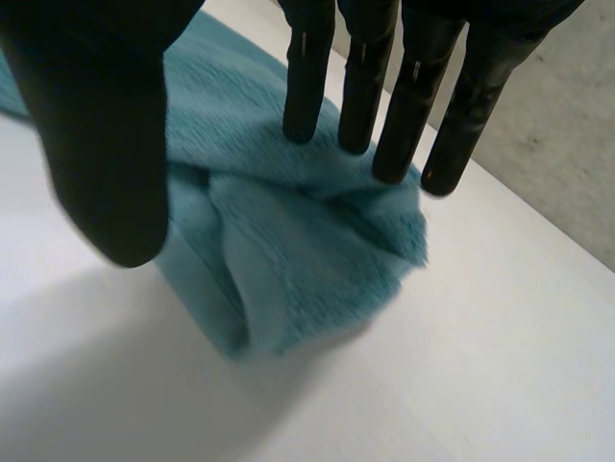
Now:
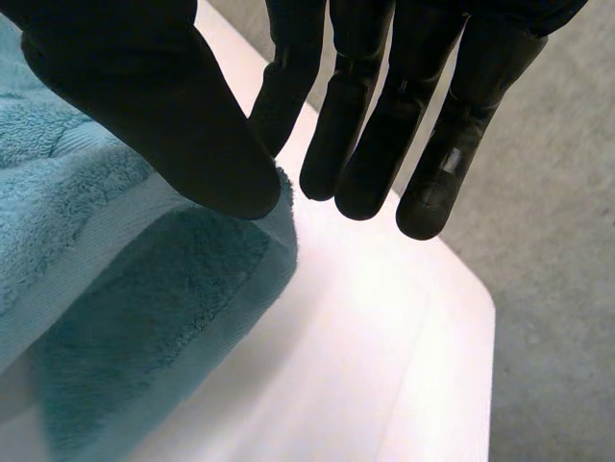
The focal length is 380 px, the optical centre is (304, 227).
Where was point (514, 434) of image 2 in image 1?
out of view
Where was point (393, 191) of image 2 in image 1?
[594, 258]
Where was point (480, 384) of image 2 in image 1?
out of view
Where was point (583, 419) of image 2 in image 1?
out of view
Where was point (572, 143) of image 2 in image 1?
out of view
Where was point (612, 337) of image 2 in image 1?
out of view
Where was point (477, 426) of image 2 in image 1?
out of view
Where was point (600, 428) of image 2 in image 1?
out of view
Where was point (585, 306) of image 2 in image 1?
out of view
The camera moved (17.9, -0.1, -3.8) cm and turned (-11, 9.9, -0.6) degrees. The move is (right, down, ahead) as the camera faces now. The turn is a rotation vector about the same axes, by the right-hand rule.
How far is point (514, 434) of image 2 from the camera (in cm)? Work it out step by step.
In image 1: out of view, so can't triangulate
Depth by eye ≈ 76.2 cm
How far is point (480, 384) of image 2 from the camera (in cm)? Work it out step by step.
In image 1: out of view, so can't triangulate
Depth by eye ≈ 47.2 cm
